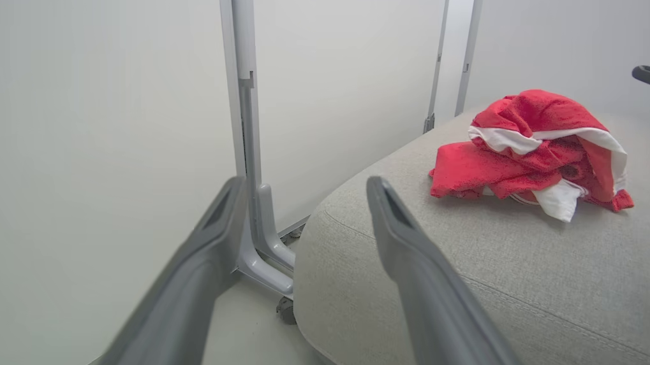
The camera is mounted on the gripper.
Quick one: depth of pixel [134, 241]? Answer: 51.5 cm
Quick one: depth of pixel [502, 5]? Answer: 119.3 cm
Quick one: depth of pixel [509, 48]? Answer: 123.1 cm
Quick one: depth of pixel [95, 284]? Answer: 48.1 cm
